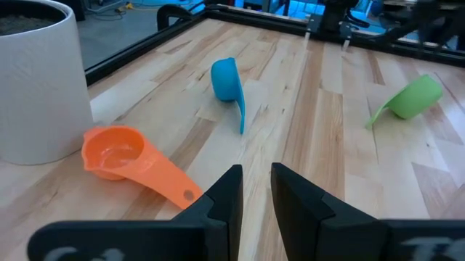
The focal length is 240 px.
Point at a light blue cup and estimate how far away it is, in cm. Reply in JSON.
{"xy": [225, 73], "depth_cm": 34.2}
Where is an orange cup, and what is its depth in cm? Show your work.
Location: (121, 156)
Opposite edges: (84, 140), (192, 181)
Size in pixels = sqrt((192 - 84)^2 + (181 - 140)^2) = 116 px
Physical size ≈ 12.0 cm
Depth = focal length * physical size / size in pixels = 240 * 12.0 / 116 = 24.8 cm
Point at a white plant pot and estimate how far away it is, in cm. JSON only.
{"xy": [46, 113], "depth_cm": 22.8}
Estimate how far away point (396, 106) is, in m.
0.376
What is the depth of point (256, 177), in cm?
26.9
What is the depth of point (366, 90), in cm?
45.7
